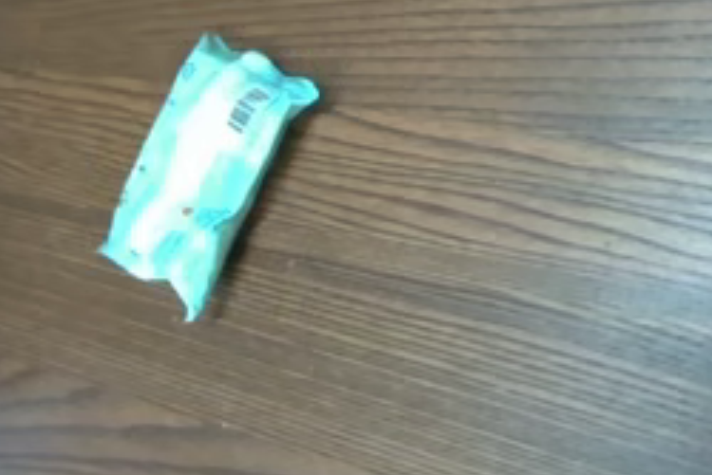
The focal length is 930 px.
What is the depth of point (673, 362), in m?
0.367
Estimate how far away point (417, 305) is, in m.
0.418
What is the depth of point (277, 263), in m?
0.453
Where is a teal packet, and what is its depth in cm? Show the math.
Position in the image: (229, 109)
Edge pixels: (143, 277), (263, 57)
Apparent size = √((263 − 143)² + (277 − 57)²) = 251 px
Physical size ≈ 12.2 cm
Distance = focal length × physical size ÷ apparent size = 930 × 12.2 ÷ 251 = 45.2 cm
